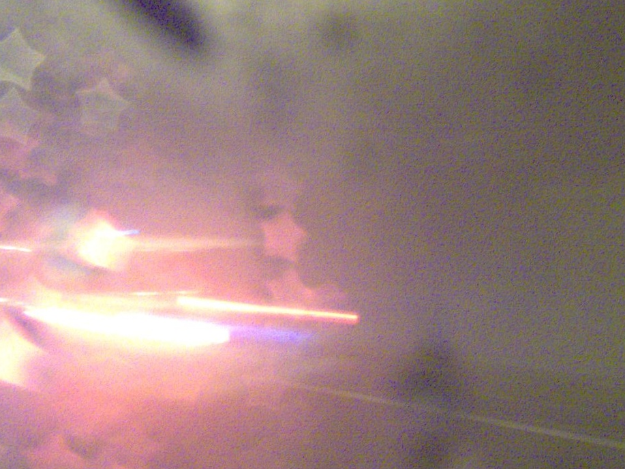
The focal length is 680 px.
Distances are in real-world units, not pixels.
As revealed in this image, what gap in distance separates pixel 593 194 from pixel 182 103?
626 cm

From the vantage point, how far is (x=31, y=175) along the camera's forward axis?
1375 centimetres

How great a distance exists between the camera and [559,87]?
667 centimetres

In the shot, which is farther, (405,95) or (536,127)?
(405,95)

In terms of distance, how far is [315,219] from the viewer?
8914mm

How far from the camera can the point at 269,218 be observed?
952 cm

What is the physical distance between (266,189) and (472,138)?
3.23 metres

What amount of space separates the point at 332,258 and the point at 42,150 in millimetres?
7523

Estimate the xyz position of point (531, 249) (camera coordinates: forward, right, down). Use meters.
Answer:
(6.92, 2.24, 0.15)

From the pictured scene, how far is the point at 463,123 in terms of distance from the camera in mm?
7378

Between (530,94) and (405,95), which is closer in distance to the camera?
(530,94)

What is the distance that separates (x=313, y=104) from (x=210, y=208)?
250cm

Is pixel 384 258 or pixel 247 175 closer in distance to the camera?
pixel 384 258

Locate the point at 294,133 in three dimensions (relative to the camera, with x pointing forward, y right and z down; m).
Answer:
(8.99, -0.22, -1.29)

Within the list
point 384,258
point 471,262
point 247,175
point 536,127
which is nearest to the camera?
point 536,127

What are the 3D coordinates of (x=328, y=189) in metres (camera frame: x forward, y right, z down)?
(8.77, 0.22, -0.56)

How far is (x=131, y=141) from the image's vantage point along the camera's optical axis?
11472 millimetres

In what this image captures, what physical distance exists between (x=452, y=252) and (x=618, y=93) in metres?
2.31

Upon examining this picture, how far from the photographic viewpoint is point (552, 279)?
6.75 metres

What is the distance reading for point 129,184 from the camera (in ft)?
38.2

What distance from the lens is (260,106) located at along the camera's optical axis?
367 inches

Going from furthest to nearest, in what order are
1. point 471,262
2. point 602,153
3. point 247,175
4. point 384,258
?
point 247,175 → point 384,258 → point 471,262 → point 602,153

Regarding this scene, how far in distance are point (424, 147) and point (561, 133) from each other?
1599 millimetres
